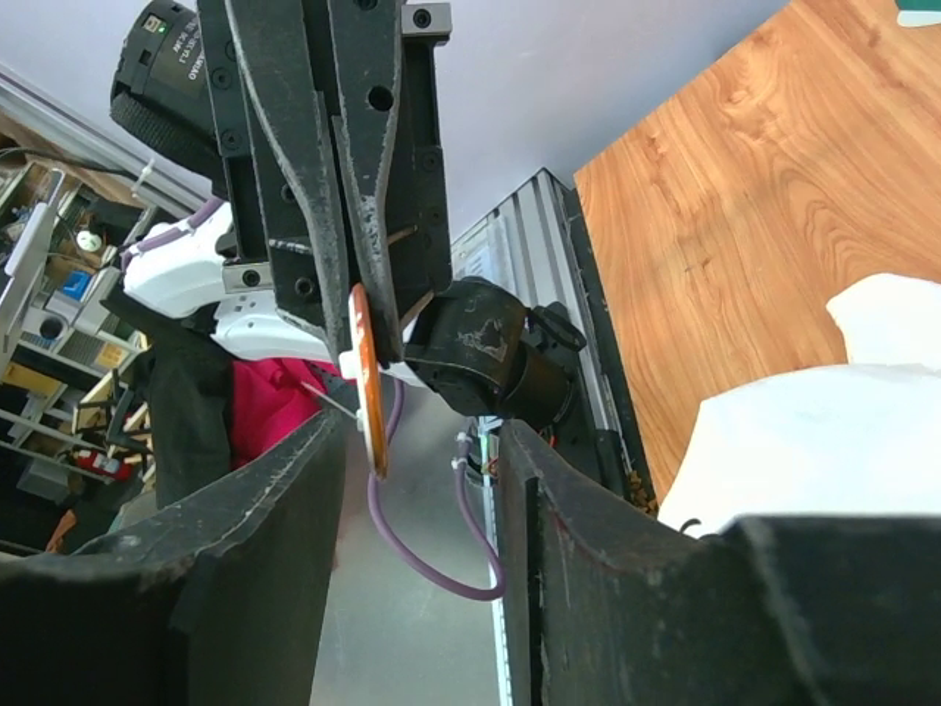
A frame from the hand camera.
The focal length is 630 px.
In a straight line, how far is the cloth at (925, 430) from the fingertips?
Answer: 0.234 m
